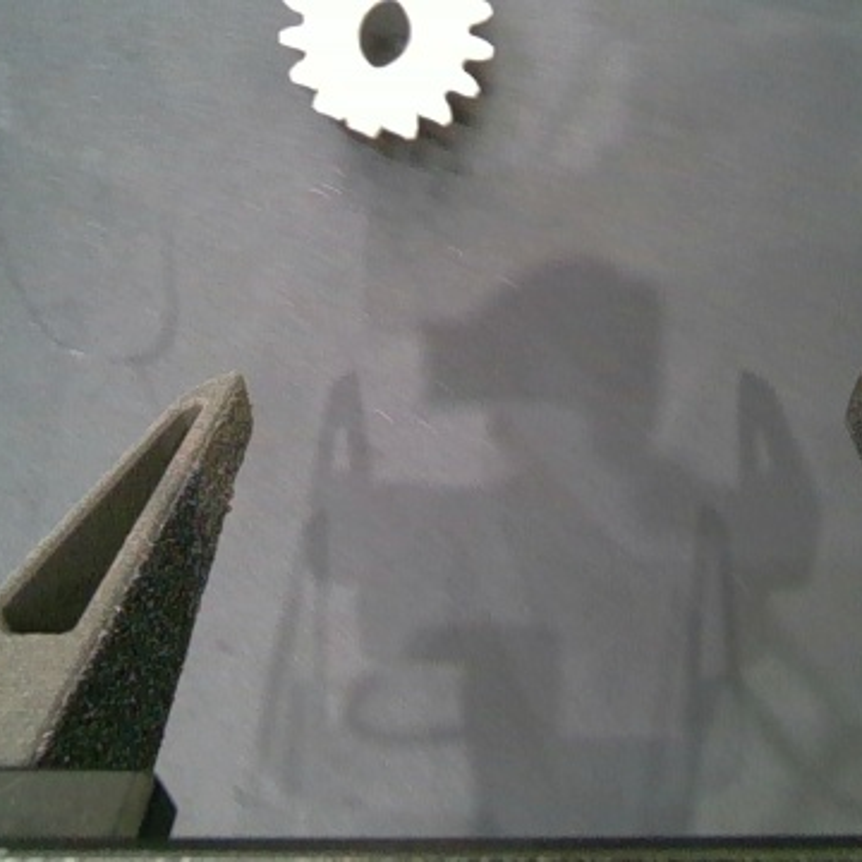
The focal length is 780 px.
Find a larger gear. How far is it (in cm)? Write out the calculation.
Location: (374, 94)
Opposite edges: (293, 69), (463, 69)
Size in pixels = 463 − 293 = 170 px
Physical size ≈ 3.8 cm
Distance from the camera = focal length × physical size / size in pixels = 780 × 3.8 / 170 = 17.4 cm
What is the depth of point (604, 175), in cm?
18.9
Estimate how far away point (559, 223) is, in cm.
19.2
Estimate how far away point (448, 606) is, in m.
0.210
